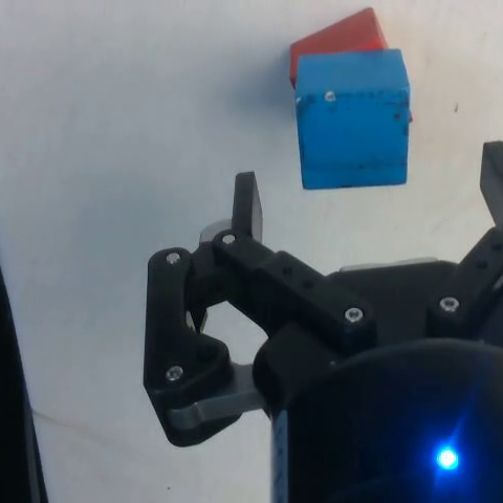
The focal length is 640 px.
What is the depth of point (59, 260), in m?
0.458
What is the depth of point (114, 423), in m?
0.570
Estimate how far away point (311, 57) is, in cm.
30.5
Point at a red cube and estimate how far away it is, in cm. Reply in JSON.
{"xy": [334, 42], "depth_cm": 33.0}
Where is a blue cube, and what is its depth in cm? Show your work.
Position in the image: (353, 117)
Edge pixels: (349, 53), (357, 186)
Apparent size = √((357 − 349)² + (186 − 53)²) = 133 px
Real size ≈ 6.3 cm
Depth = focal length × real size / apparent size = 640 × 6.3 / 133 = 30.3 cm
